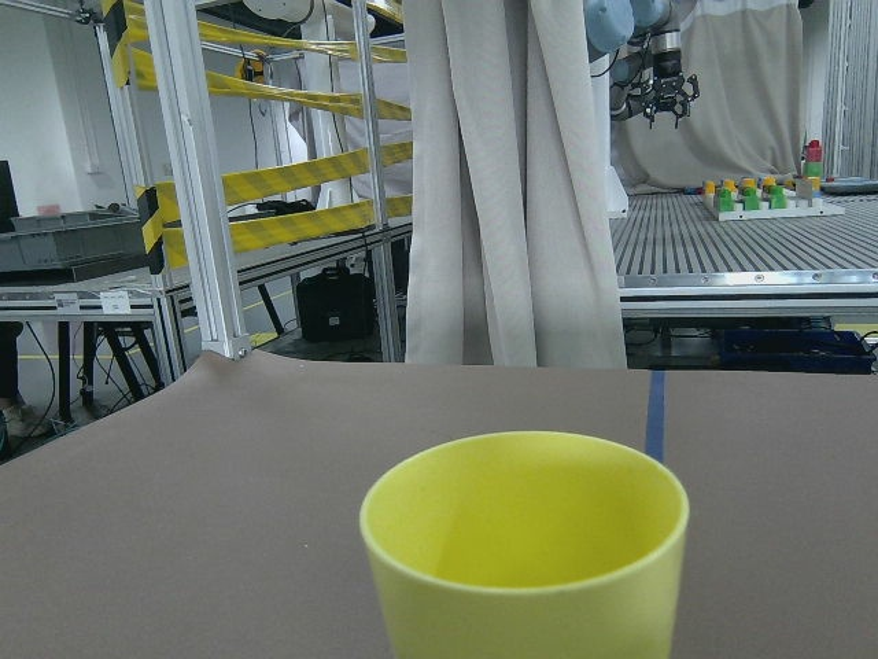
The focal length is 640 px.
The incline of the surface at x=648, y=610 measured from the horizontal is 89°.
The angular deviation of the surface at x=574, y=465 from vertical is 5°.
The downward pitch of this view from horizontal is 13°.
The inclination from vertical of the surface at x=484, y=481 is 3°.
